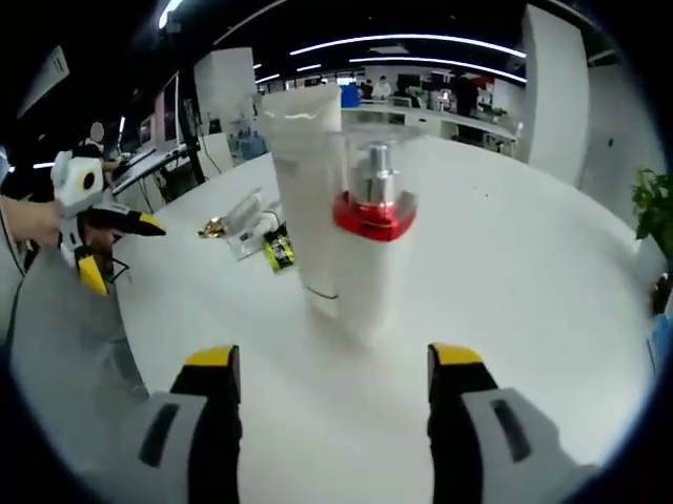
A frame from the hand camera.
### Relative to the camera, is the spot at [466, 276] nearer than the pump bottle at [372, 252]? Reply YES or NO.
NO

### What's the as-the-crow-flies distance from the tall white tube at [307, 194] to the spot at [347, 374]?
About 14.0cm

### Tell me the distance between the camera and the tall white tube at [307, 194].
About 12.7cm

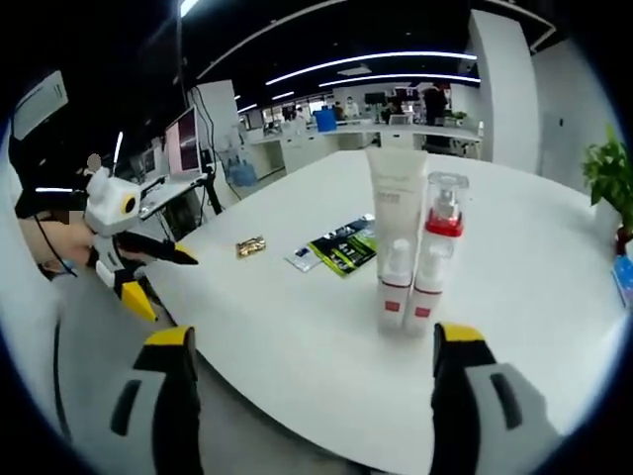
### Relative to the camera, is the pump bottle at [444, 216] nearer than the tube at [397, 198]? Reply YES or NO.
YES

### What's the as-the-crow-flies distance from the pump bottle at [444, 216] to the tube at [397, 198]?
About 4.9cm

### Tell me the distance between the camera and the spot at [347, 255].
About 34.5cm

